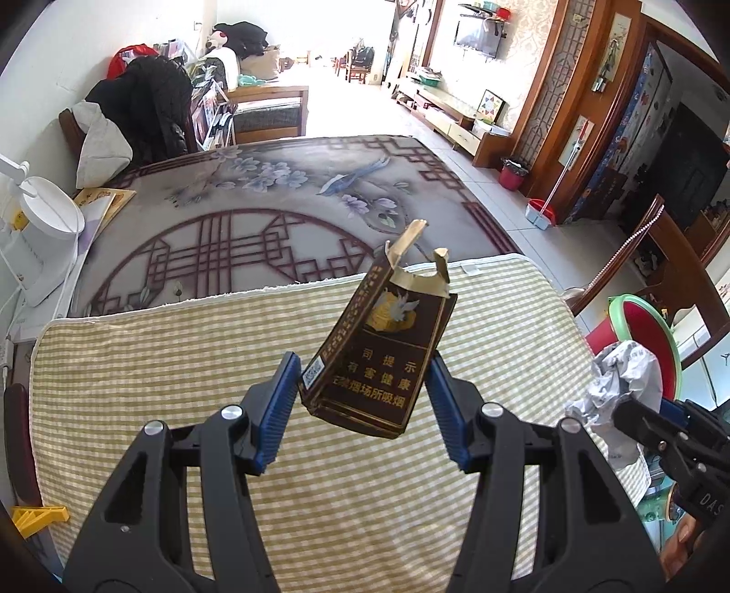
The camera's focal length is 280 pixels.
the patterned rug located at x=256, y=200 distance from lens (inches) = 15
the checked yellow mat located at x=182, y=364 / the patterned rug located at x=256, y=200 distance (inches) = 10
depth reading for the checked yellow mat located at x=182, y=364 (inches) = 9
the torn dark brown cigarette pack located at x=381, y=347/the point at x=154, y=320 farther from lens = point at x=154, y=320
